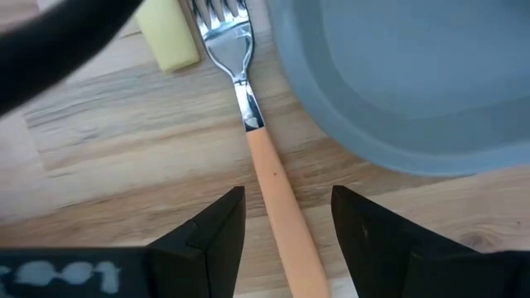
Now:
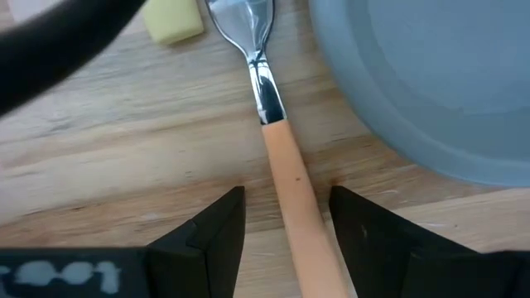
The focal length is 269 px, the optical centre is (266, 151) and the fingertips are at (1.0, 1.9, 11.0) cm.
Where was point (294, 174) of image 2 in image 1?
[272, 170]
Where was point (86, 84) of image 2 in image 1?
[110, 103]
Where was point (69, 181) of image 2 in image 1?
[97, 179]
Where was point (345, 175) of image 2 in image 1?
[317, 170]
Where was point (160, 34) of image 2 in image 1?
[166, 63]
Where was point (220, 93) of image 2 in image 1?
[214, 107]
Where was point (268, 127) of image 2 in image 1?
[251, 133]
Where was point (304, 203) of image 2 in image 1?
[282, 194]
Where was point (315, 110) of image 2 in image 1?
[289, 118]
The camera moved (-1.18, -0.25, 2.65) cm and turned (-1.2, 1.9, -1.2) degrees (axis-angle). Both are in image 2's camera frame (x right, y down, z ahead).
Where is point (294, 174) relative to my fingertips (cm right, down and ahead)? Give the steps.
Same point in image 1: (272, 170)
Lens distortion: small
With the camera's turn undone = (272, 170) rotated by (1.2, -1.9, 1.2) degrees = (263, 164)
Shift in x = 263 - 294 = -31 px
Pixels from centre = 263 - 266 = -3 px
Depth = (focal length · move right - pixels from centre · move ahead) / shift = (269 · (-1.18) - (-3) · 2.65) / (-31) = (-317.42 - (-7.95)) / (-31) = -309.47 / (-31) = 10.0 cm
Right of the camera = (x - centre x) · depth / focal length = (294 - 266) · 10.0 / 269 = 1.0 cm
Down from the camera = (y - centre y) · depth / focal length = (174 - 151) · 10.0 / 269 = 0.9 cm
From the fingertips = (right, down, depth) - fingertips = (1.0, 0.9, 10.0) - (1.0, 1.9, 11.0) = (0.0, -1.0, -1.0) cm
Between the fingers? maybe
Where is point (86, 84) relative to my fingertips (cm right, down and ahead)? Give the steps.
Same point in image 1: (110, 103)
Lens distortion: small
With the camera's turn undone = (110, 103) rotated by (1.2, -1.9, 1.2) degrees = (98, 93)
Shift in x = 98 - 86 = 12 px
Pixels from centre = 98 - 266 = -168 px
Depth = (focal length · move right - pixels from centre · move ahead) / shift = (269 · (-1.18) - (-168) · 2.65) / 12 = (-317.42 - (-445.2)) / 12 = 127.78 / 12 = 10.6 cm
Right of the camera = (x - centre x) · depth / focal length = (86 - 266) · 10.6 / 269 = -7.1 cm
Down from the camera = (y - centre y) · depth / focal length = (84 - 151) · 10.6 / 269 = -2.6 cm
From the fingertips = (right, down, depth) - fingertips = (-7.1, -2.6, 10.6) - (1.0, 1.9, 11.0) = (-8.1, -4.5, -0.4) cm
Between the fingers? no
